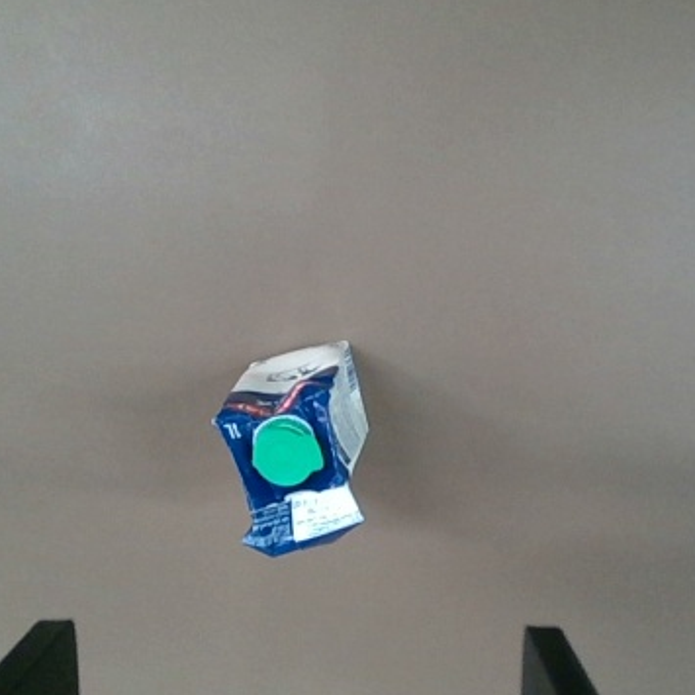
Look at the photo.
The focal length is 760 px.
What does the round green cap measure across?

0.032 metres

